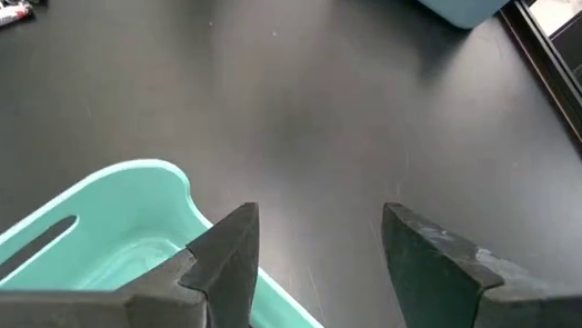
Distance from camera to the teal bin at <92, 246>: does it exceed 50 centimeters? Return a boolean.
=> false
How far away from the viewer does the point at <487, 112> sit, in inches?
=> about 15.3 inches
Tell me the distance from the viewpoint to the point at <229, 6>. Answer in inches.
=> about 14.0 inches
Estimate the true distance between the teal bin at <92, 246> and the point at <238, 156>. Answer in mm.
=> about 124 millimeters
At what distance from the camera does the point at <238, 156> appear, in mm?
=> about 291 millimeters
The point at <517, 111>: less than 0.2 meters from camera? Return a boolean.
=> false
